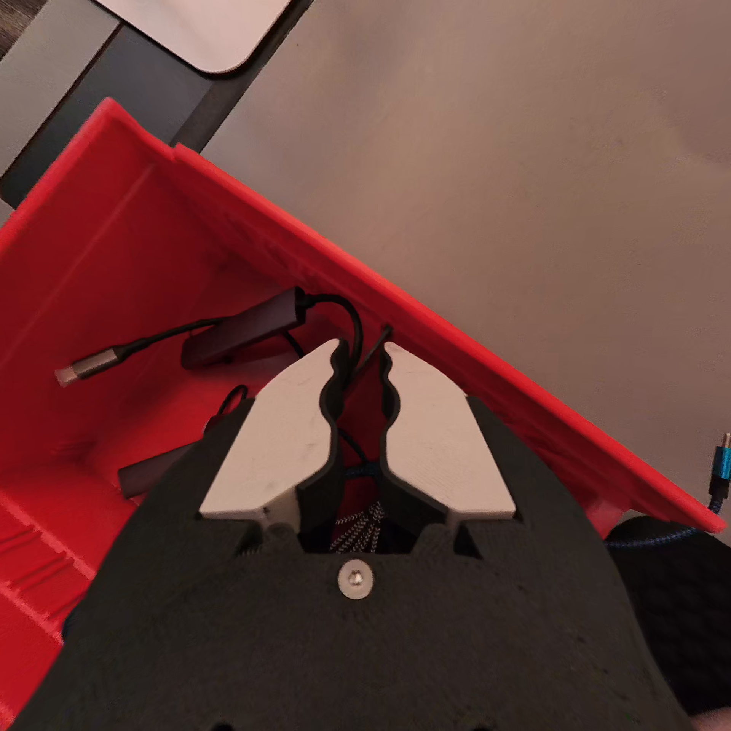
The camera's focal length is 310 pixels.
- How far does pixel (457, 184) lie from the point of view of this shot?
(a) 61.6 centimetres
(b) 21.9 centimetres
(c) 36.8 centimetres
(d) 103.4 centimetres
- b
- How far away does pixel (548, 66) sit from the point where this was shot?
(a) 22.0 centimetres
(b) 15.2 centimetres
- a
- What's the z-distance of pixel (507, 213) from the camera?
(a) 21.6 centimetres
(b) 44.1 centimetres
- a
- Report the depth value at pixel (517, 248).
(a) 21.5 centimetres
(b) 34.2 centimetres
- a
